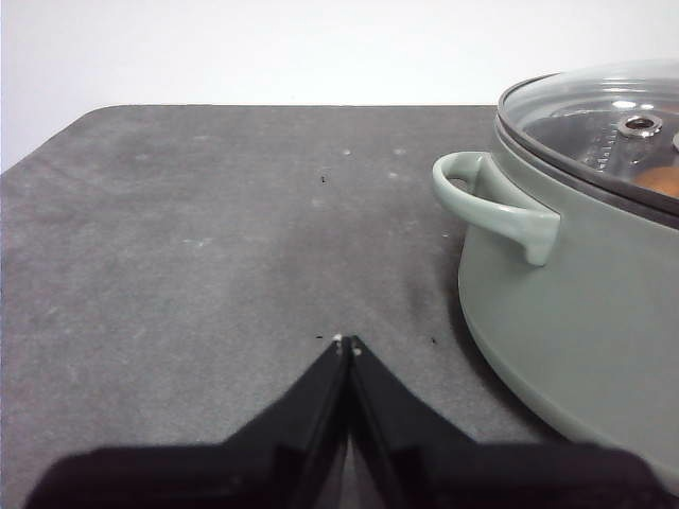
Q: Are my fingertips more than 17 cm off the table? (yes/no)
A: no
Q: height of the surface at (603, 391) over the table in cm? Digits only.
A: 5.7
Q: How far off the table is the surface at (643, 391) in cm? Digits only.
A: 6.7
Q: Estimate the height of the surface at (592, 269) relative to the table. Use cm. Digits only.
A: 10.6
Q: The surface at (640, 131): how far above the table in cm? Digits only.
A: 11.8
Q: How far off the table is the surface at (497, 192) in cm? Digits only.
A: 11.5
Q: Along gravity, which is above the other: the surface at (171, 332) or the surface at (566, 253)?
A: surface at (566, 253)
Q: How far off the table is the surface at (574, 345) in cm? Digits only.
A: 6.8
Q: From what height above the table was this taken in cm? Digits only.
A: 21.3
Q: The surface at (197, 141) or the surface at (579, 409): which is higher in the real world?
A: surface at (579, 409)
